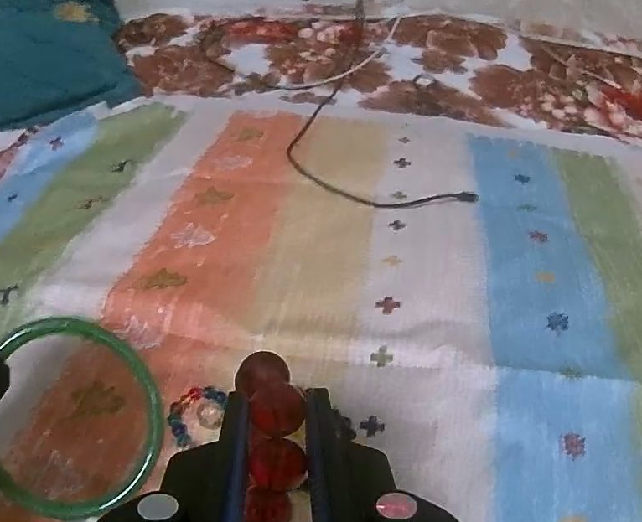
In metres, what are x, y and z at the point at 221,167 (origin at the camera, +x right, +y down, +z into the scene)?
(-0.115, -0.110, 0.587)

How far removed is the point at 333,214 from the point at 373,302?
130 mm

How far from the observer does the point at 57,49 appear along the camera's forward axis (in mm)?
769

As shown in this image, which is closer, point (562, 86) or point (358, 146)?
point (358, 146)

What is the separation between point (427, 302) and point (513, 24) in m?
0.717

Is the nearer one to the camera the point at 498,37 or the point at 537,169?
the point at 537,169

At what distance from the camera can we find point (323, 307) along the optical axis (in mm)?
415

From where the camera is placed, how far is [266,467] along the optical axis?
113mm

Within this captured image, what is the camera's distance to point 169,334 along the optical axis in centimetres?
39.1

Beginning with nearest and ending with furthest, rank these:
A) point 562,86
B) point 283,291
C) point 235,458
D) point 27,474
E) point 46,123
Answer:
point 235,458
point 27,474
point 283,291
point 46,123
point 562,86

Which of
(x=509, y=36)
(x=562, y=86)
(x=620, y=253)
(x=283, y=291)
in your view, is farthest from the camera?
(x=509, y=36)

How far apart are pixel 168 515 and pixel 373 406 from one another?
283 mm

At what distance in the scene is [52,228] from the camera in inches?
19.82

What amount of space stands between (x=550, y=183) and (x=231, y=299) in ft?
1.302

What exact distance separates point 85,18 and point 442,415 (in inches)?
38.73

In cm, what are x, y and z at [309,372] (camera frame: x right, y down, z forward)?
(-0.8, 8.0, 36.5)

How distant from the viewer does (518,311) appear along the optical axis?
40.7 cm

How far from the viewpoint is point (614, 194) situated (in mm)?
562

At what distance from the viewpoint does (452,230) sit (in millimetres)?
493

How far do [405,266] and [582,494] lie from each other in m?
0.246

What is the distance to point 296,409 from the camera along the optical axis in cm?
11.9

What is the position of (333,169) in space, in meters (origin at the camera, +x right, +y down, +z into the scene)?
(0.014, -0.104, 0.580)

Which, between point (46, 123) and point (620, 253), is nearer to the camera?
point (620, 253)
